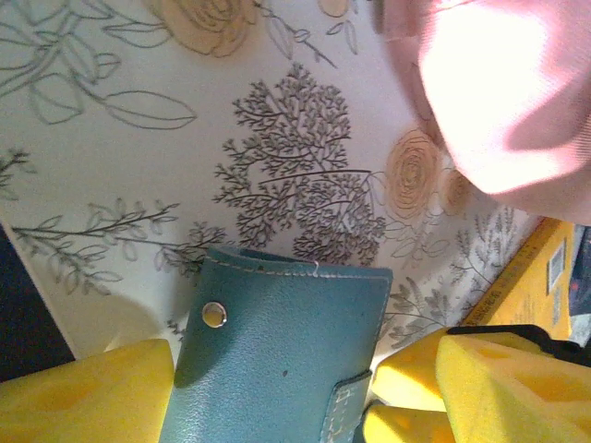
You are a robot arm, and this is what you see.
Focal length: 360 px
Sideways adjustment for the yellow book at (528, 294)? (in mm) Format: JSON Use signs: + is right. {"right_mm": 160}
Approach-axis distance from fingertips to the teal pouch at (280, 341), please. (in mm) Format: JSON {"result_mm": 5}
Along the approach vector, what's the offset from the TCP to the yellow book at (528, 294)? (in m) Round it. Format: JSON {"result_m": 0.14}
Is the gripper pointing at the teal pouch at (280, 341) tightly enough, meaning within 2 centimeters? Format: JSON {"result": true}
